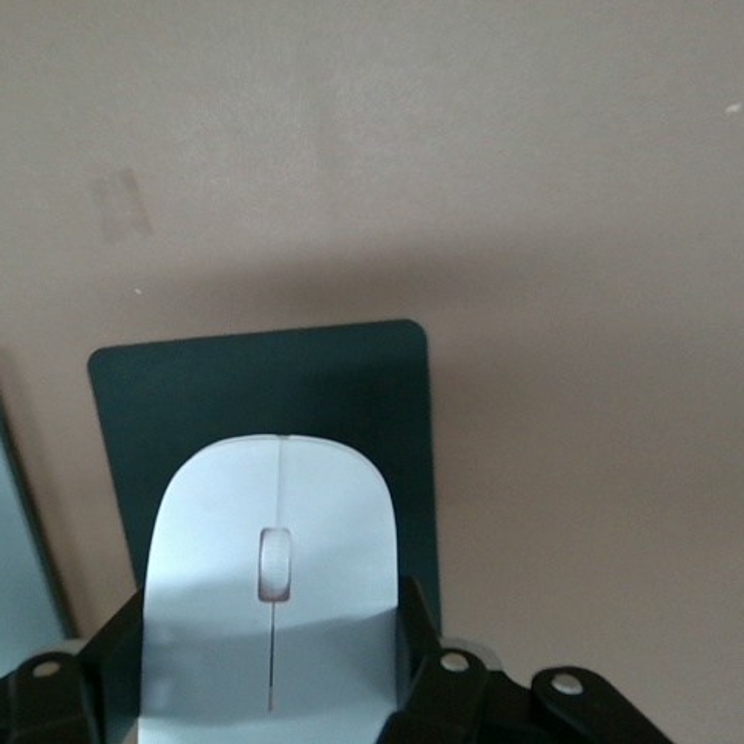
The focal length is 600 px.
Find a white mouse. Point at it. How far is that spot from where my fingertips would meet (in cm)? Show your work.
Where the fingertips would meet: at (277, 605), depth ≈ 16.4 cm
White mouse: at (270, 582), depth ≈ 13.4 cm
Forward = object depth - fingertip depth = 13.4 - 16.4 = -3.0 cm
Right of the fingertips ≈ 0.0 cm
Down from the fingertips ≈ -1.7 cm
Straight-line distance = √(forward² + right² + down²) = √((-3.0)² + 0.0² + (-1.7)²) = 3.4 cm
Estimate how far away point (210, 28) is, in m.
0.25
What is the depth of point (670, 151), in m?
0.25
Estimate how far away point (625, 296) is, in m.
0.27
